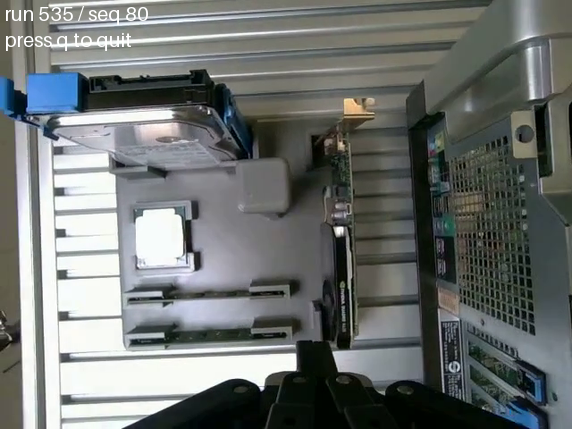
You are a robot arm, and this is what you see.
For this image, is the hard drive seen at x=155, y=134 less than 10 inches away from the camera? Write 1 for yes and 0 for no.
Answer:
1
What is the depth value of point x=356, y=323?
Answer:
10 inches from the camera.
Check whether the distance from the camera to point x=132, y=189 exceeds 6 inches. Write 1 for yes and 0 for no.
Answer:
1
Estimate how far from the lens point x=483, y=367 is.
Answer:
Roughly 11 inches from the viewpoint.
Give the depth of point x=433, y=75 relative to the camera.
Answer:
Point x=433, y=75 sits about 10 inches away.
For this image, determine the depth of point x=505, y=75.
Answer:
Point x=505, y=75 sits about 7 inches away.
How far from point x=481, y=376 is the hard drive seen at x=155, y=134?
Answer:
I'd say 12 inches.
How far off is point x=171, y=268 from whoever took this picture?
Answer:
The camera is 13 inches from point x=171, y=268.
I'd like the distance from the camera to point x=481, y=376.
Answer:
It's 11 inches away.
